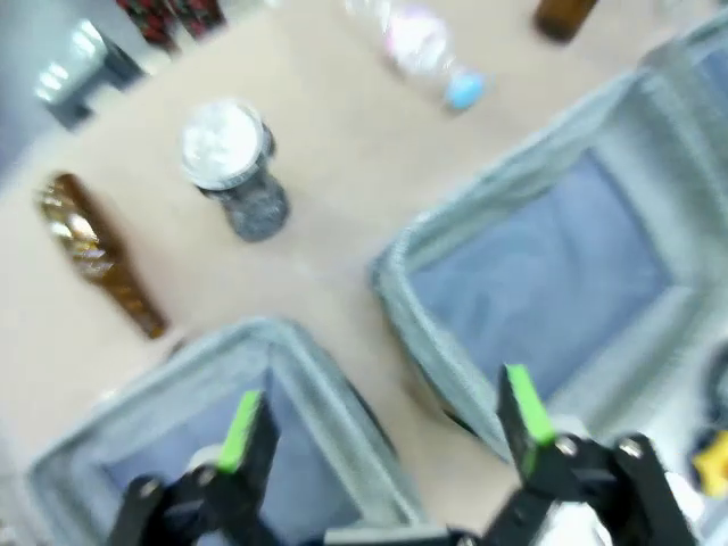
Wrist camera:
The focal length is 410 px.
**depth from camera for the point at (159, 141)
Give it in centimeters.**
36.2

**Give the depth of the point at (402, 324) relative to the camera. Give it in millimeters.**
269

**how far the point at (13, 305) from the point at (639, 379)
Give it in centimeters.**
62.4

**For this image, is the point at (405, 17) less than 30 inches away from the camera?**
Yes.

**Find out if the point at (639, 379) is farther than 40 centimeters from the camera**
No.

